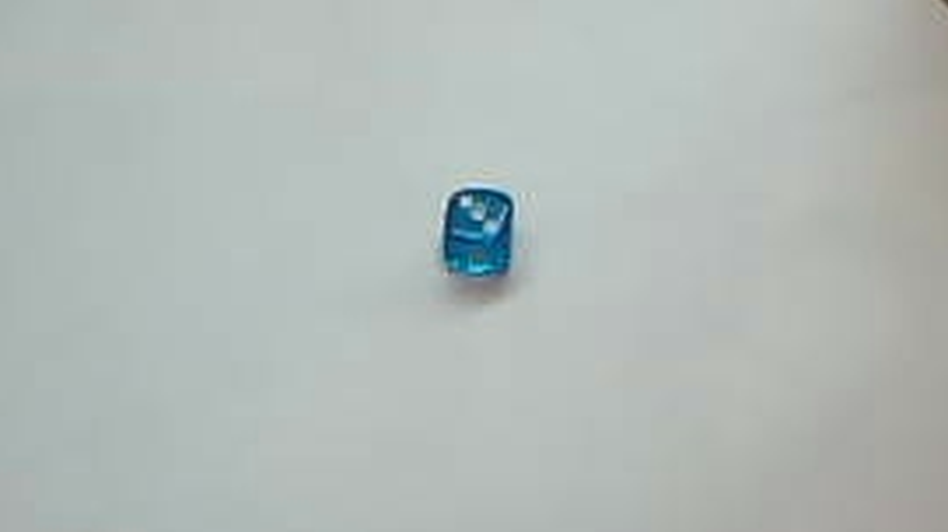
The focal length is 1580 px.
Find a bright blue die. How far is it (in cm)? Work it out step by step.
Position in the image: (477, 218)
Edges: (477, 187), (477, 274)
Size in the image = 274 - 187 = 87 px
Actual size ≈ 1.5 cm
Distance = focal length · actual size / size in the image = 1580 · 1.5 / 87 = 27.2 cm
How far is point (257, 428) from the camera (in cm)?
26.2
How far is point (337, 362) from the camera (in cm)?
27.0
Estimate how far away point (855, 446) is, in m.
0.260
